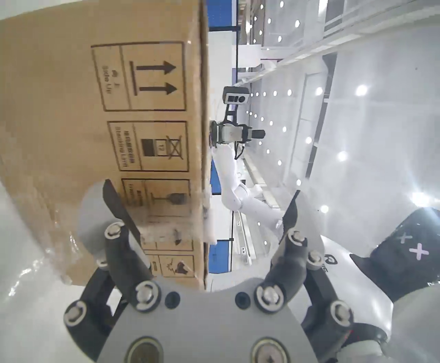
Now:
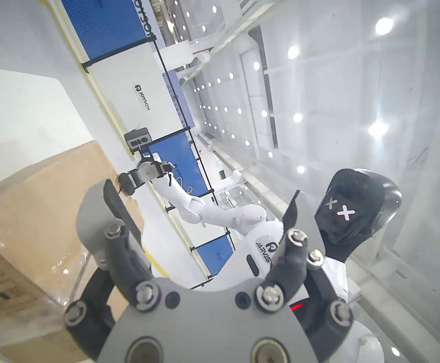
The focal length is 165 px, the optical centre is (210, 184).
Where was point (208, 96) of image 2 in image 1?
[259, 104]
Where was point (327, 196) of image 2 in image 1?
[398, 230]
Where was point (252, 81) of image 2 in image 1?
[308, 105]
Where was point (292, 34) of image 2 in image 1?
[364, 72]
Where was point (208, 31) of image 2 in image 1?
[283, 42]
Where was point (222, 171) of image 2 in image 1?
[244, 180]
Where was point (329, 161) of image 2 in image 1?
[358, 210]
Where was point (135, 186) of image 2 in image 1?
[217, 140]
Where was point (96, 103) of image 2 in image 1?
hidden
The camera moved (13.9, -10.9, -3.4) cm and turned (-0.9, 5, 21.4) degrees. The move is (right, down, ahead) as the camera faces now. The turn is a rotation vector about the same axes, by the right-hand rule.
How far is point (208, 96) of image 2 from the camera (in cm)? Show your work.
Same point in image 1: (259, 104)
Lens distortion: small
With the camera's turn undone = (259, 104) rotated by (0.9, -5, -21.4) degrees = (212, 92)
Shift in x = 212 - 208 = 4 px, too small to triangulate
Estimated depth ~ 718.1 cm
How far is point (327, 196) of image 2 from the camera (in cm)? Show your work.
Same point in image 1: (398, 230)
Lens distortion: too large to triangulate
Estimated depth ~ 49.5 cm
